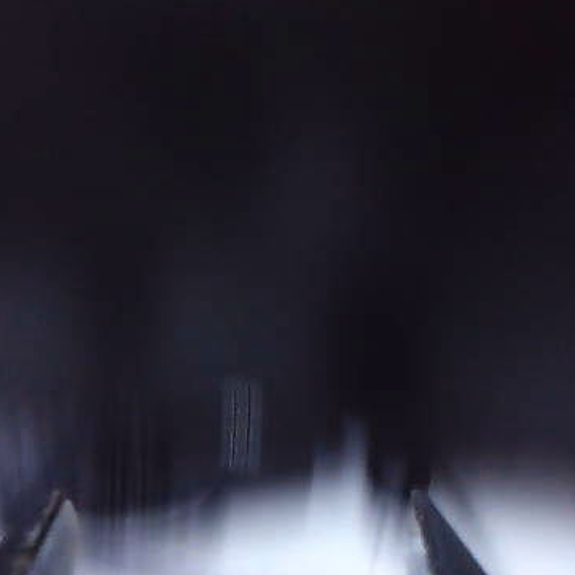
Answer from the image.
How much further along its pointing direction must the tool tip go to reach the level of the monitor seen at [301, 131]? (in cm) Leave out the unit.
23

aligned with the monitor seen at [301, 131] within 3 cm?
No.

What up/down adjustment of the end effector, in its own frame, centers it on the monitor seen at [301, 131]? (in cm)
down by 5

